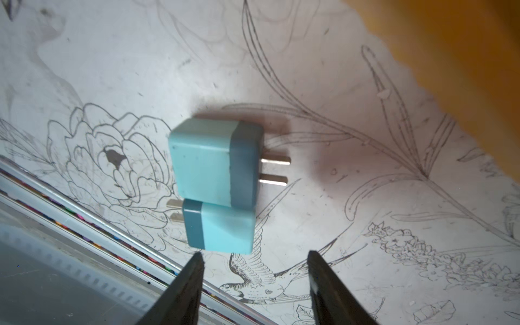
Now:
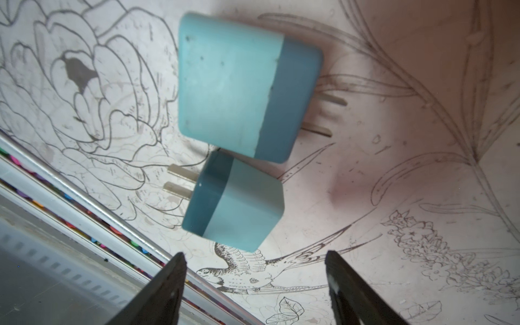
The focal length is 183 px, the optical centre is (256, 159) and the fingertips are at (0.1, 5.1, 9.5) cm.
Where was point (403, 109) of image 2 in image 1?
[346, 148]
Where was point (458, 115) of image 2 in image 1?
[394, 146]
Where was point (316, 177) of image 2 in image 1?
[295, 204]
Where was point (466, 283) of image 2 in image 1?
[469, 281]
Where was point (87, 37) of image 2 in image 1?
[117, 137]
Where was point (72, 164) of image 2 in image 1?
[117, 215]
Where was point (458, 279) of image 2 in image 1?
[459, 278]
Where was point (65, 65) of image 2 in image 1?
[106, 154]
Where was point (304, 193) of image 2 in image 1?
[289, 217]
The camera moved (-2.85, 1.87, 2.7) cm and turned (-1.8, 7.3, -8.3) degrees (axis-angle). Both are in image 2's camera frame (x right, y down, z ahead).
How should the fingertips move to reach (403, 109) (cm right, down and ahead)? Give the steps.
In image 1: (346, 148)
Lens distortion: small
Corrected for the turn = (346, 148) rotated by (1.8, -7.3, 8.3) degrees = (320, 154)
Disparity in x = 320 - 403 = -83 px
Pixels from centre = 320 - 256 = 64 px
Depth = (focal length * move right - pixels from centre * move ahead) / disparity = (183 * (-2.85) - 64 * 2.7) / (-83) = (-521.55 - 172.8) / (-83) = -694.35 / (-83) = 8.4 cm
Right of the camera ≈ 6.8 cm
Down from the camera ≈ -2.1 cm
From the fingertips = (right, down, depth) - fingertips = (6.8, -2.1, 8.4) - (0.1, 5.1, 9.5) = (6.7, -7.2, -1.1) cm
Is that point where the fingertips would close? no
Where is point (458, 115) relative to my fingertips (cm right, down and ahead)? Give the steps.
In image 1: (394, 146)
Lens distortion: small
Corrected for the turn = (394, 146) rotated by (1.8, -7.3, 8.3) degrees = (361, 158)
Disparity in x = 361 - 458 = -97 px
Pixels from centre = 361 - 256 = 105 px
Depth = (focal length * move right - pixels from centre * move ahead) / disparity = (183 * (-2.85) - 105 * 2.7) / (-97) = (-521.55 - 283.5) / (-97) = -805.05 / (-97) = 8.3 cm
Right of the camera ≈ 9.3 cm
Down from the camera ≈ -1.9 cm
From the fingertips = (right, down, depth) - fingertips = (9.3, -1.9, 8.3) - (0.1, 5.1, 9.5) = (9.2, -7.0, -1.2) cm
Is that point where the fingertips would close? no
